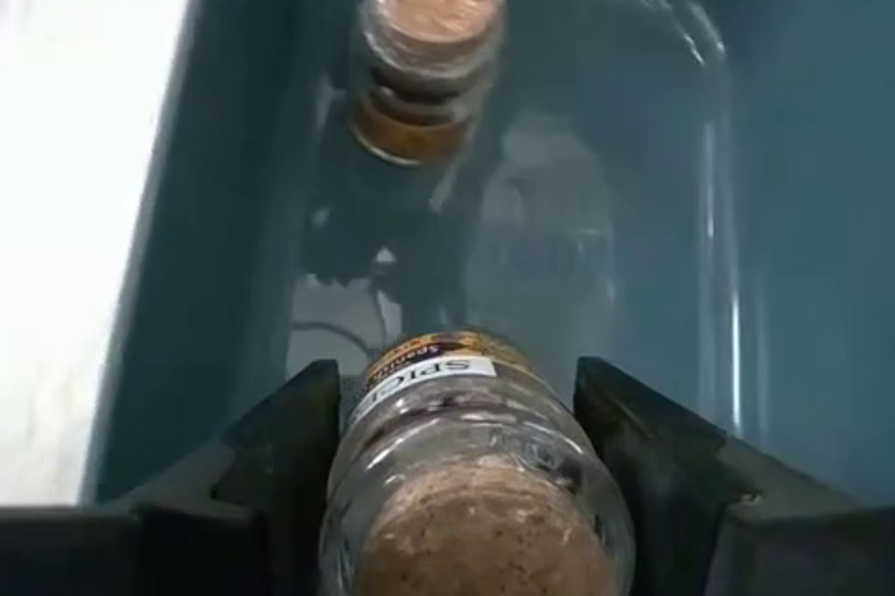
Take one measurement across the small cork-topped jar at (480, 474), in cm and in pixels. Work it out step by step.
True size ≈ 3.5 cm
Edges: (330, 474), (609, 474)
Size in pixels = 609 − 330 = 279 px
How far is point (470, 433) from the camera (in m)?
0.077
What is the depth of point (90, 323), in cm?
17.5
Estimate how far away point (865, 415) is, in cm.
16.7
